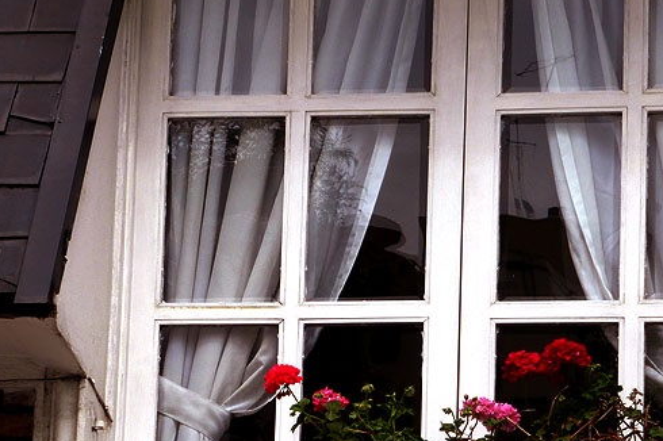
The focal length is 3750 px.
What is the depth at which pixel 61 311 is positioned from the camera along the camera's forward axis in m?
9.70

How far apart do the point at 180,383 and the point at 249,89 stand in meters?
0.97

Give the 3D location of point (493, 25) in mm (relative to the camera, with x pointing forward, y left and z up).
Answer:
(11047, -476, 576)

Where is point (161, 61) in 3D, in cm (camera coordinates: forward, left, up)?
(1116, 51, 47)

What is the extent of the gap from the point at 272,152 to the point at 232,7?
0.52m

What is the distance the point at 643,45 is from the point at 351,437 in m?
1.57

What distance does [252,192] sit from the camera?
11.0m

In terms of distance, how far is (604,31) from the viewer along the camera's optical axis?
11.0 meters

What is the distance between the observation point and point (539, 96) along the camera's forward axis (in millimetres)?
10887

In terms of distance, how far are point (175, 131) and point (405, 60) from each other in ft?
2.34

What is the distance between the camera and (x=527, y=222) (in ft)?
35.4

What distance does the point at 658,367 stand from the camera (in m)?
10.4

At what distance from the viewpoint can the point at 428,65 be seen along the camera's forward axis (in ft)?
36.3

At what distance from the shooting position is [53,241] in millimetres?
9659

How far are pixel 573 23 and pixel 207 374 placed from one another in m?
1.52

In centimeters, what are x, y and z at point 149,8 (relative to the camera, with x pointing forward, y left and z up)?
(1126, 55, 64)

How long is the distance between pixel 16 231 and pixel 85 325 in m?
0.62

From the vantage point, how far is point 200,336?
1075 cm
